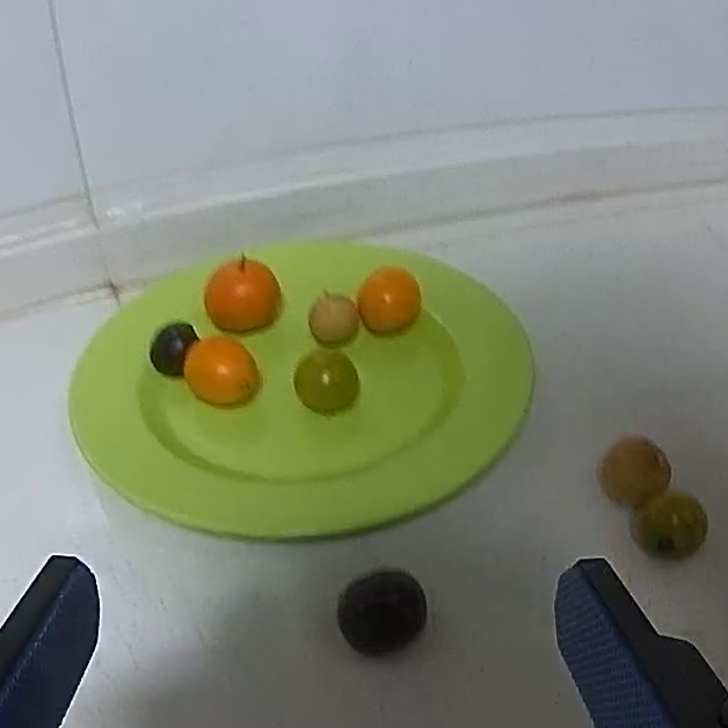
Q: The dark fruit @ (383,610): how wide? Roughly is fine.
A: Best guess: 31 mm.
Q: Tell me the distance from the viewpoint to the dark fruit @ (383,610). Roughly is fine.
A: The dark fruit @ (383,610) sits about 221 mm away.
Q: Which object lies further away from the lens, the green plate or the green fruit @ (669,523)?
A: The green plate.
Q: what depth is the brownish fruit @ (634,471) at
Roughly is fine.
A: The brownish fruit @ (634,471) sits about 262 mm away.
